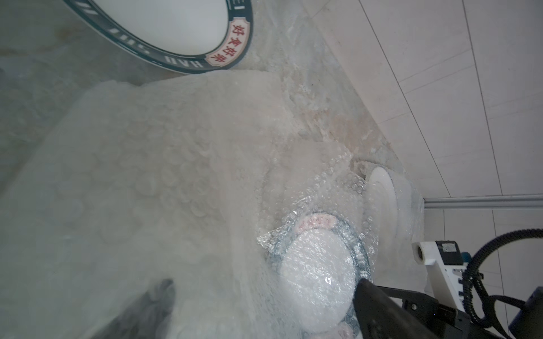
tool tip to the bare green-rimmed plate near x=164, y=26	22.8 centimetres
